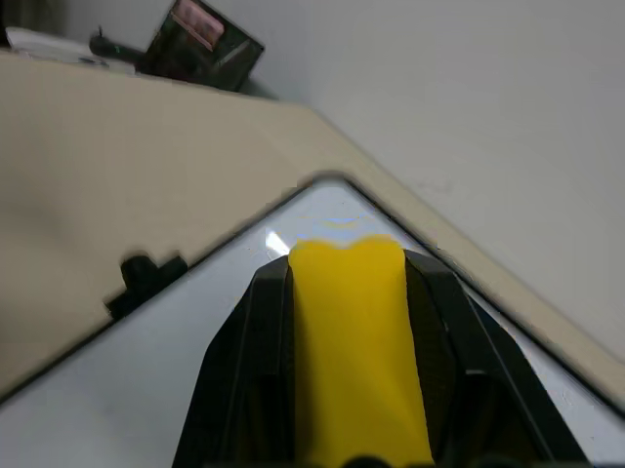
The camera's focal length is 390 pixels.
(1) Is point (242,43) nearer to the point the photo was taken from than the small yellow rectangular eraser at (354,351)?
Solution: nope
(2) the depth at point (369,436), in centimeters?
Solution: 7.4 centimeters
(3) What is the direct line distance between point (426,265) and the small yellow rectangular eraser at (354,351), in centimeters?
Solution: 2.5 centimeters
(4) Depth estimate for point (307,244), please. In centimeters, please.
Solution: 10.0 centimeters
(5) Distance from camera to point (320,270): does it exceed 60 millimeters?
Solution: yep
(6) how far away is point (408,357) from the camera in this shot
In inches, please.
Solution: 3.3 inches
